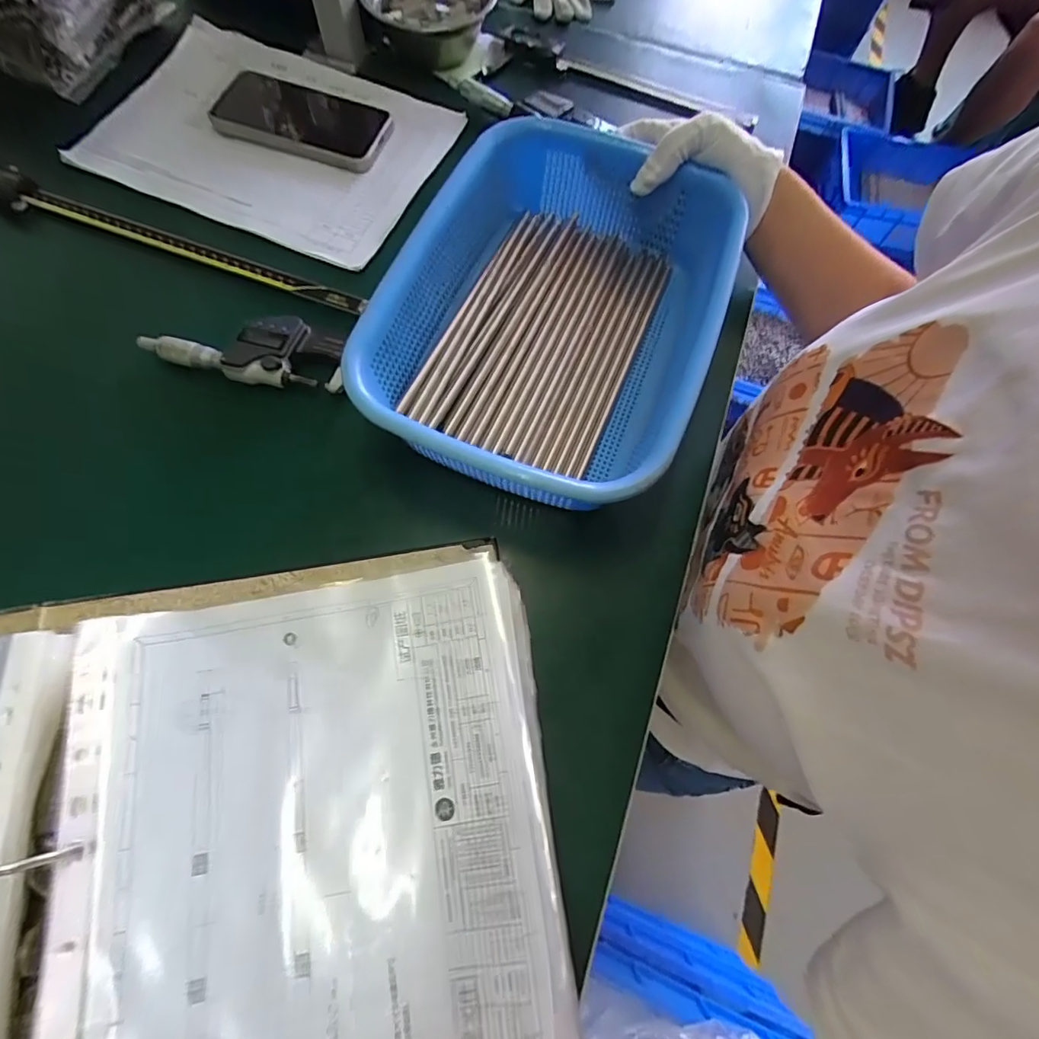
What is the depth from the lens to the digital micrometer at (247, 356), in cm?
37.8
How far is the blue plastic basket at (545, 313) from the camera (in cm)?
35.8
